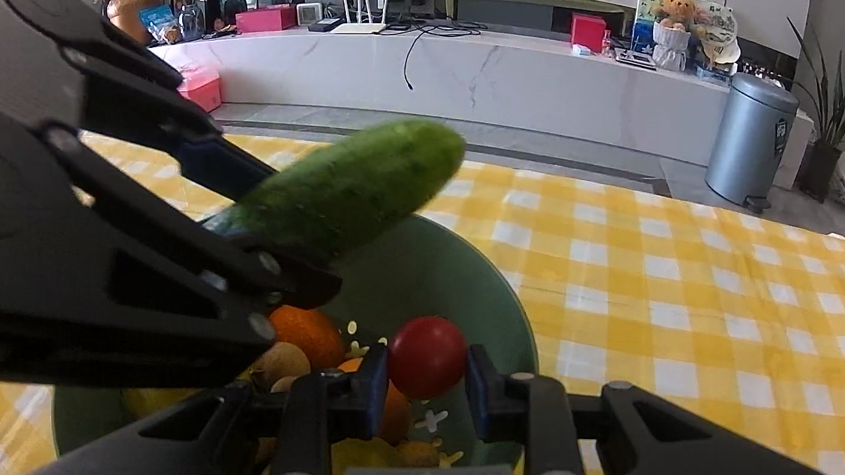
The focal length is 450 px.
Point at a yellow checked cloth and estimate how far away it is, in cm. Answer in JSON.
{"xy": [704, 300], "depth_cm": 28.9}
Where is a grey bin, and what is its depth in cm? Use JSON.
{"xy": [750, 138], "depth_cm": 110.9}
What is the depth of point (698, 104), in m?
1.307
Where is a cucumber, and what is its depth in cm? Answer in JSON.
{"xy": [351, 196], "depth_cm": 13.8}
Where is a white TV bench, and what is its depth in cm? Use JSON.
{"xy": [495, 73], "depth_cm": 148.5}
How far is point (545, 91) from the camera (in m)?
1.472
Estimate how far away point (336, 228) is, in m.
0.140
